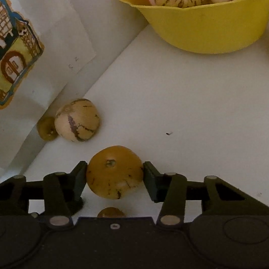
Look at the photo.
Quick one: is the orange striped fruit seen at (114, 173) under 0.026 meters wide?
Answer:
Nope
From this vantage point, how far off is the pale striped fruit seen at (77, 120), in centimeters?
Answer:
Approx. 18.5 centimeters
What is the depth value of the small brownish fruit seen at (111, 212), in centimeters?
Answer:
Approx. 12.8 centimeters
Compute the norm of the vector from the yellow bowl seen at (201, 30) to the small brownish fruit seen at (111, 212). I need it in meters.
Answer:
Approx. 0.180 meters
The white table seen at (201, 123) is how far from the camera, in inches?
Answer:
Approx. 6.7 inches
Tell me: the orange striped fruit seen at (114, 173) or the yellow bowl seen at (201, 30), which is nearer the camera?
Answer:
The orange striped fruit
